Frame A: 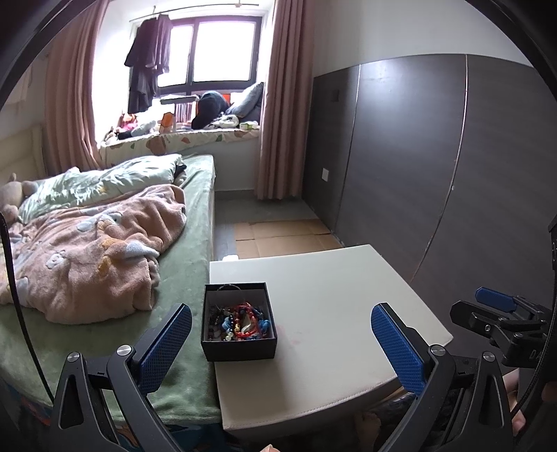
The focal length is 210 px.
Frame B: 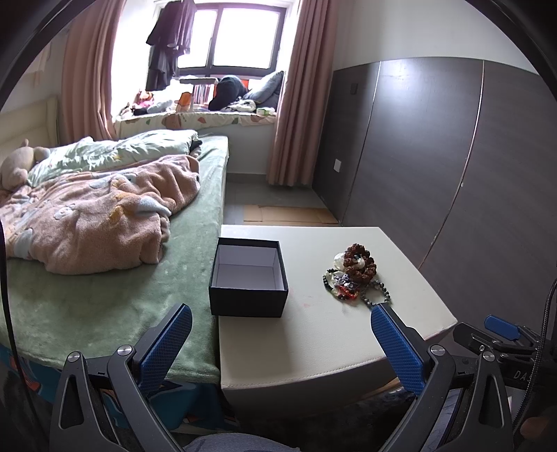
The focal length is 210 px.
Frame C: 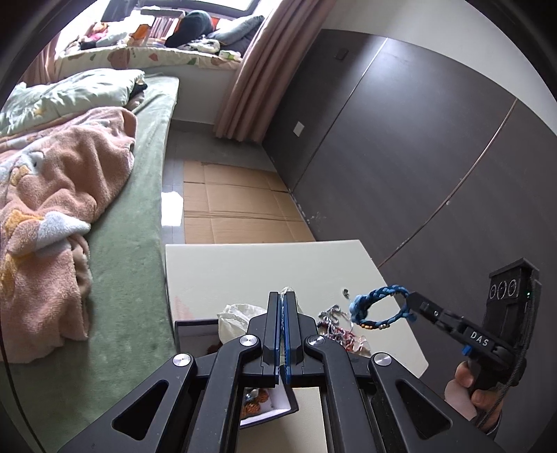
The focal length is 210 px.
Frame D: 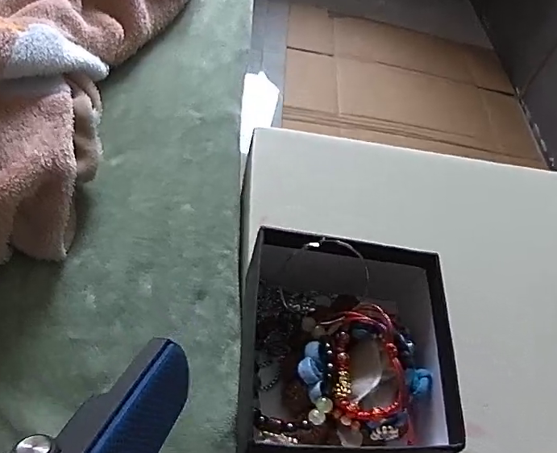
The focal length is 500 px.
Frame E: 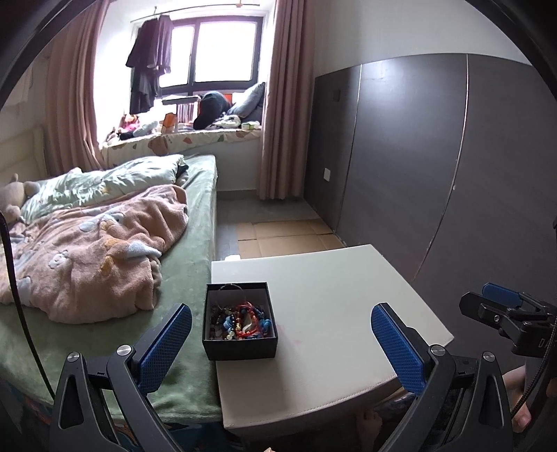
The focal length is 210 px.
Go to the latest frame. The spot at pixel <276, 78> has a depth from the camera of 1295mm.
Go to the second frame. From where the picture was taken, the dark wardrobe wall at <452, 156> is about 576mm away.
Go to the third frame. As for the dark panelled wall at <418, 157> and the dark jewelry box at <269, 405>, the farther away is the dark panelled wall.
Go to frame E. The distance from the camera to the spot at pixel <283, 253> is 1292mm.
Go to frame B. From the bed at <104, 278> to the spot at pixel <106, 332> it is 116mm.
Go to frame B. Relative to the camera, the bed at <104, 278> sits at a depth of 285mm.
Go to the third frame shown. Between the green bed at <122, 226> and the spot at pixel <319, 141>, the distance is 1137mm.
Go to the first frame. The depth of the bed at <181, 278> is 421mm.
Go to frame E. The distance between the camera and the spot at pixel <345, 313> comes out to 381mm.
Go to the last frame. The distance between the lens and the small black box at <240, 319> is 319mm.
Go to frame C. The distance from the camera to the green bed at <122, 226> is 268mm.
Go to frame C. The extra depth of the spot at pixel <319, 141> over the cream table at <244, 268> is 807mm.
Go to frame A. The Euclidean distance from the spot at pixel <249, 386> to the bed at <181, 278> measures 270mm.
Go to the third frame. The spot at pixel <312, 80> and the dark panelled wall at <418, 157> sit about 964mm from each other.
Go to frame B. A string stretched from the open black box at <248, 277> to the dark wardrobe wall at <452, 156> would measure 842mm.
